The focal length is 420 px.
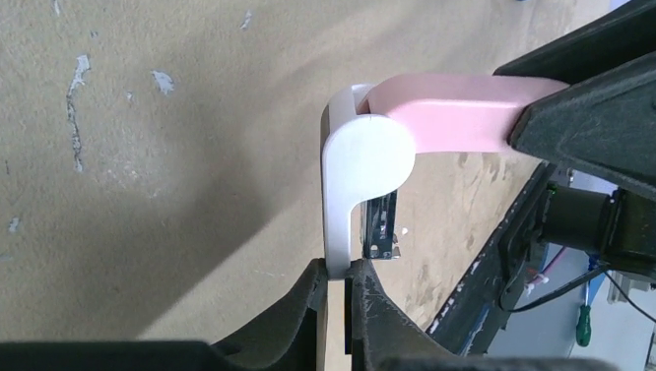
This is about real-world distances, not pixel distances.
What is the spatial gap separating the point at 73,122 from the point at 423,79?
0.093 m

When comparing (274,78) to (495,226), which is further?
(495,226)

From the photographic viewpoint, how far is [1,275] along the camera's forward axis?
0.111m

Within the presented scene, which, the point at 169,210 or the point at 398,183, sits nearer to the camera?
the point at 398,183

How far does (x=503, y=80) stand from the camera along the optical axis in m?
0.118

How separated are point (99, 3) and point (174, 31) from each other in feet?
0.067

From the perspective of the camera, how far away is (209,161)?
0.147 m

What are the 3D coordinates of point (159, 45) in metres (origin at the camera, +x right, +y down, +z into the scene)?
(-0.048, -0.040, 0.128)

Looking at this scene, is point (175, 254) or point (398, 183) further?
point (175, 254)

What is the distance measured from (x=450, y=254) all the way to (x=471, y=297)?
0.068 metres

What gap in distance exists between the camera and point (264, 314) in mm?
95

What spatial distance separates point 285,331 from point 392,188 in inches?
2.09

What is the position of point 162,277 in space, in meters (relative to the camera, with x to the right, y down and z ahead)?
(-0.054, 0.030, 0.142)

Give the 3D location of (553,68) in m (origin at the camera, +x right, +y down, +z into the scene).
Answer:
(0.071, -0.037, 0.127)

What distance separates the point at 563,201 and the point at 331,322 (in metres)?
0.312

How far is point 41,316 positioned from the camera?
0.119 metres

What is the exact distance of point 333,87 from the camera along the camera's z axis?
184 millimetres

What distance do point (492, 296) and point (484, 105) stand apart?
32.0cm

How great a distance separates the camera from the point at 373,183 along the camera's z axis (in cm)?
11.9

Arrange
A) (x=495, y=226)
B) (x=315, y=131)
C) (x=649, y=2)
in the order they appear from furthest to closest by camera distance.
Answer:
(x=495, y=226) > (x=315, y=131) > (x=649, y=2)

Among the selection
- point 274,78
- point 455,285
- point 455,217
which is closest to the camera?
point 274,78

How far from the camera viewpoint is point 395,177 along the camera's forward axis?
119mm

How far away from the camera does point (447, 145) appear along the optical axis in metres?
0.117
